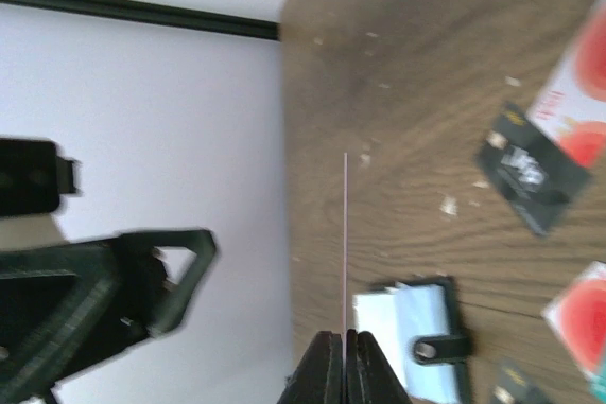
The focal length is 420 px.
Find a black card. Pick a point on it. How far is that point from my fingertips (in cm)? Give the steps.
Where the fingertips would meet: pixel (344, 355), depth ≈ 9.5 cm
Black card: pixel (534, 174), depth ≈ 26.5 cm
Ahead = object depth - fingertip depth = 26.5 - 9.5 = 17.0 cm
Right of the fingertips ≈ 12.5 cm
Down from the fingertips ≈ -5.5 cm
Distance = √(ahead² + right² + down²) = √(17.0² + 12.5² + (-5.5)²) = 21.8 cm
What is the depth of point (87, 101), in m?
0.752
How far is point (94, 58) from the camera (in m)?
0.763
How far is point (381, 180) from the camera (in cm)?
45.5
